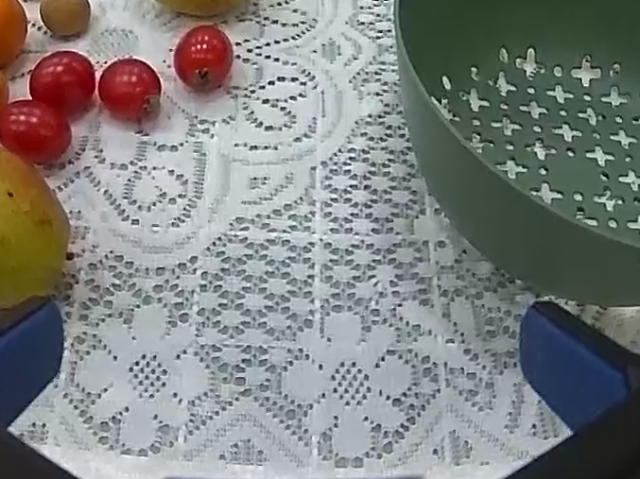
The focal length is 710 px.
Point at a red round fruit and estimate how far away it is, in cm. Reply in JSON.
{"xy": [65, 75], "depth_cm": 31.5}
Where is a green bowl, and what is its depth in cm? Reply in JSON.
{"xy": [622, 126], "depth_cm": 33.5}
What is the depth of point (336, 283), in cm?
27.7
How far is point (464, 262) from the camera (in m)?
0.283
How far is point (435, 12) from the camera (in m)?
0.307
